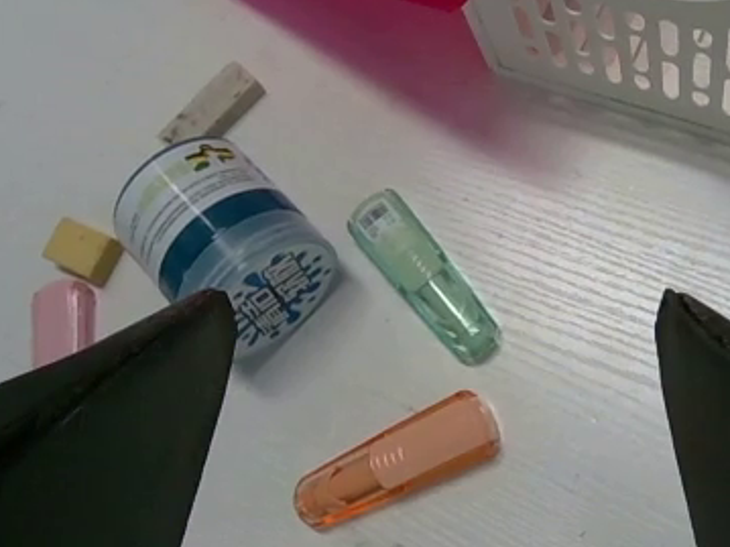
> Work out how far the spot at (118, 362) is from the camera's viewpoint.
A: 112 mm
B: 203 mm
A: 112 mm
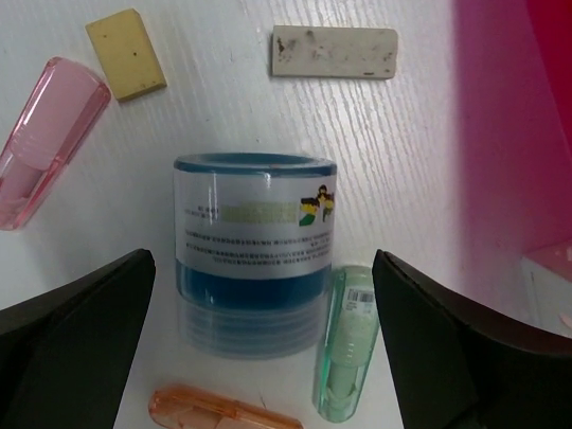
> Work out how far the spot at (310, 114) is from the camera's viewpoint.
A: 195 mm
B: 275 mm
A: 195 mm
